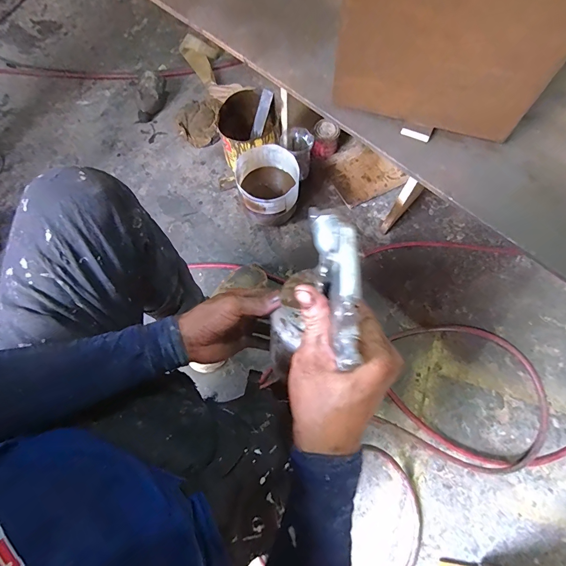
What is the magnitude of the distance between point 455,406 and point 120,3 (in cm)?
170.4

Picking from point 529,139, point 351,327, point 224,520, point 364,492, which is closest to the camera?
point 351,327

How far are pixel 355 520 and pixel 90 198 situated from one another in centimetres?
77.0

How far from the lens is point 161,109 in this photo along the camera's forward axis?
1.065 metres

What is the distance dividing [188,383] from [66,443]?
0.169 m

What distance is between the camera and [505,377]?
78.2 centimetres

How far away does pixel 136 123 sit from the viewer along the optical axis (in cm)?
103.8

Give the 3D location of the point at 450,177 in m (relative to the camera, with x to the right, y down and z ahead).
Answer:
(0.234, -0.148, 0.468)

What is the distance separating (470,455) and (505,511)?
124 mm

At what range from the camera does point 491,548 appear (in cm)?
68.0

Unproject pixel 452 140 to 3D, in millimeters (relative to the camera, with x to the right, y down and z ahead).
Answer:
(245, -205, 483)

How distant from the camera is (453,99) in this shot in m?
0.433

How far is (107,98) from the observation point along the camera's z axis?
108.4cm

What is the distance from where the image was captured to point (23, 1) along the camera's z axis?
127.0cm

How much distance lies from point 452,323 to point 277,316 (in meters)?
0.616

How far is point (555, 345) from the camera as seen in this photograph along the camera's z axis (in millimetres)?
805

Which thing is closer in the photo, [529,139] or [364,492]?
[529,139]

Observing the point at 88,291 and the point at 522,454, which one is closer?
the point at 88,291

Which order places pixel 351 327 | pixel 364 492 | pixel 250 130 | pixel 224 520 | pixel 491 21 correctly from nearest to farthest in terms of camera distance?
1. pixel 351 327
2. pixel 491 21
3. pixel 224 520
4. pixel 364 492
5. pixel 250 130

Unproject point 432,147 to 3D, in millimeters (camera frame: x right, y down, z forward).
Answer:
(216, -195, 481)

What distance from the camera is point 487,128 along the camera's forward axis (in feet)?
1.480

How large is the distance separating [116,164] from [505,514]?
130.7 cm

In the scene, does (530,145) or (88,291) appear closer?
(88,291)
